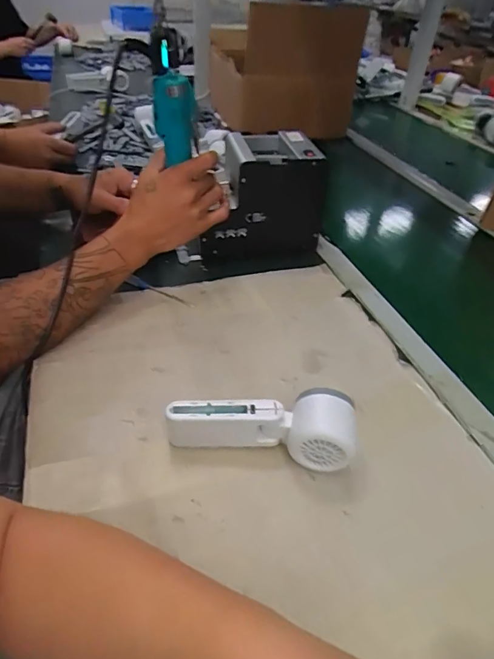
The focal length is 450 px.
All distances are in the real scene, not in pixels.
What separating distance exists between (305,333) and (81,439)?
275mm

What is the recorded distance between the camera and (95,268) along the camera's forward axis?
1.674 feet

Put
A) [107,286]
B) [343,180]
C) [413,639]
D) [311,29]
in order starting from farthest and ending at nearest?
[343,180] → [311,29] → [107,286] → [413,639]

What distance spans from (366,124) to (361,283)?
1.129 meters

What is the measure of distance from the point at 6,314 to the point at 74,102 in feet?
3.530

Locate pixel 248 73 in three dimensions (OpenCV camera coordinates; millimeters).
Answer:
(3, -576, 1007)

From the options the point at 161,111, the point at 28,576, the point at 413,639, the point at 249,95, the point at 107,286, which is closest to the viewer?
the point at 28,576

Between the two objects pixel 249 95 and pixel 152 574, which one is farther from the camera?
pixel 249 95

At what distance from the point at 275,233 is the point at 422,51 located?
1.135 meters

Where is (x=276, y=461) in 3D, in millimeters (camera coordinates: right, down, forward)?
(27, 121, 410)

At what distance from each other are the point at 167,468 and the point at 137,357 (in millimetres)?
153

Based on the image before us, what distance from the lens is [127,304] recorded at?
22.70 inches

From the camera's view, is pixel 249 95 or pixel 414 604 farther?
pixel 249 95

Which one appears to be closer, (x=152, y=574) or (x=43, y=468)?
(x=152, y=574)

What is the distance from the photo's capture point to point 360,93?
1.434 metres

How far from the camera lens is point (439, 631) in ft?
0.998

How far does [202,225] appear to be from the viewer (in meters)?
0.564

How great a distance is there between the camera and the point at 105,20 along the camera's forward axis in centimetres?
201.1

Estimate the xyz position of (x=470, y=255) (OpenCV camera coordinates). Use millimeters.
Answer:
(463, -153, 929)

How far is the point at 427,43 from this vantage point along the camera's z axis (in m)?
1.376

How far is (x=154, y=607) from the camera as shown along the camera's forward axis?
233 mm

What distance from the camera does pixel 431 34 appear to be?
1391mm

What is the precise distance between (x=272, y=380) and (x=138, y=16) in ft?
7.031
